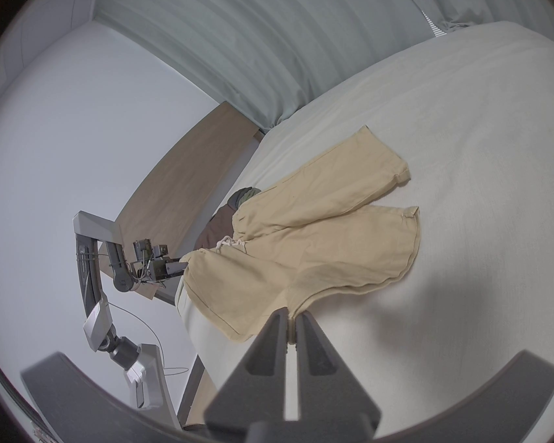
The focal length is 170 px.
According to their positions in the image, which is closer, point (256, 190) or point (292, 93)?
point (256, 190)

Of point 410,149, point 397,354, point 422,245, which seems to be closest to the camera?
point 397,354

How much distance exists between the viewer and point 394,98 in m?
0.328

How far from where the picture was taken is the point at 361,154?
1.022ft

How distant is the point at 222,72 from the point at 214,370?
1670mm

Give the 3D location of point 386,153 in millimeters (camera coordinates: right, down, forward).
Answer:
(196, -125, 257)

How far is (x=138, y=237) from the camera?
2.603 ft

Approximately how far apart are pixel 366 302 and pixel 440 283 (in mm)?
86

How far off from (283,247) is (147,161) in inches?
44.51

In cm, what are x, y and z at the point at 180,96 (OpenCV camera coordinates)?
(-79.5, -99.9, 106.6)

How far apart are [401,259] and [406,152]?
19.4 centimetres

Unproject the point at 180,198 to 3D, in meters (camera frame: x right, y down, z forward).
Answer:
(-0.596, -0.138, 0.967)

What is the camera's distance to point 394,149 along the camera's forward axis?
25.2 cm

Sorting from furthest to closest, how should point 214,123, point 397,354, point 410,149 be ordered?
point 214,123 > point 410,149 > point 397,354

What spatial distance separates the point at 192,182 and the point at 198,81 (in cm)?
92.1

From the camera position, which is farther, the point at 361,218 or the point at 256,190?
the point at 256,190

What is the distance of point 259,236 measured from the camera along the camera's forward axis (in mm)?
407

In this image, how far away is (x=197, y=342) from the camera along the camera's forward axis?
40.0cm

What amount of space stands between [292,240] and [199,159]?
105.0cm

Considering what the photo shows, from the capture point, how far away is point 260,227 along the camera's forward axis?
39.8 cm

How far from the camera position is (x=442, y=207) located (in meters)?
0.146

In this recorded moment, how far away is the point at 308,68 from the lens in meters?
0.860

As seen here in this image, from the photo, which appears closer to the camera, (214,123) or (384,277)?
(384,277)
